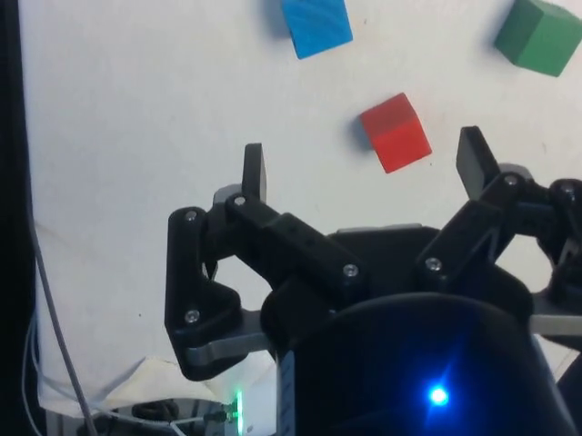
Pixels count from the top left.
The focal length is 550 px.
Operator: What's the grasp width for the red cube seen at <396, 133>?
Robot: To fit around the red cube seen at <396, 133>, the fingers should spread 51 millimeters.
Operator: Who is nearer to the camera, the red cube seen at <396, 133> or the blue cube seen at <316, 24>?
Robot: In the depth comparison of the red cube seen at <396, 133> and the blue cube seen at <316, 24>, the closer one is the blue cube.
